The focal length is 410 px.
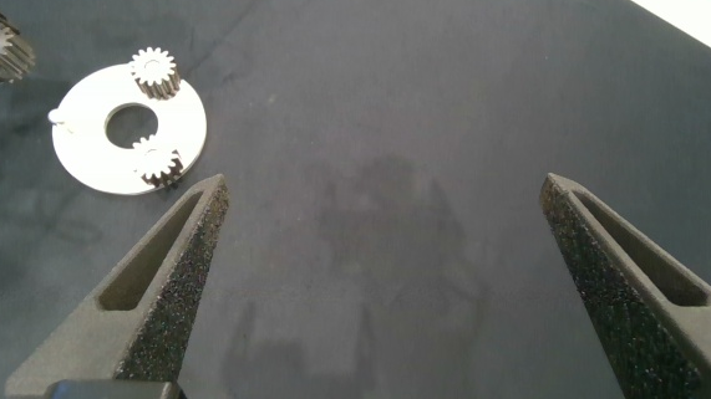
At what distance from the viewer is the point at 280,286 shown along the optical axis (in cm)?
36.8

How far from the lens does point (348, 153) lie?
0.420m

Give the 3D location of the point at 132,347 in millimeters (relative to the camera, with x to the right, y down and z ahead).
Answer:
(-39, 26, 68)

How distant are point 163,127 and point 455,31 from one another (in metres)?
0.350

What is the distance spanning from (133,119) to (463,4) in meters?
0.407

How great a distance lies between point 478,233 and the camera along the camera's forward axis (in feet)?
1.369

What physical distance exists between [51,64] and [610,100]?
0.625 meters

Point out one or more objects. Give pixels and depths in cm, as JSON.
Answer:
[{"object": "mat", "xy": [442, 129], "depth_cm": 44.7}]

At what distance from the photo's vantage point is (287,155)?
0.408m

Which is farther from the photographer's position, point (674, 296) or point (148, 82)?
point (148, 82)

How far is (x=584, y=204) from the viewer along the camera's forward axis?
10.8 cm

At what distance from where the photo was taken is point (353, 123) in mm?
431

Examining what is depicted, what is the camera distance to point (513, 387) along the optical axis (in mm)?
375

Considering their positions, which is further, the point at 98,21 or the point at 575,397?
the point at 98,21

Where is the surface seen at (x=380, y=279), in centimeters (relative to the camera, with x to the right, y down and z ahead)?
(2.3, 7.6, 38.6)

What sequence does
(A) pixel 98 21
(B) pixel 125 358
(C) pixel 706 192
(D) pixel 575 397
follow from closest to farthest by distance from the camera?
1. (B) pixel 125 358
2. (D) pixel 575 397
3. (A) pixel 98 21
4. (C) pixel 706 192

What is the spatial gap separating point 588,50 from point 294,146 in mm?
397

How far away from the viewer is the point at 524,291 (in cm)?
40.6
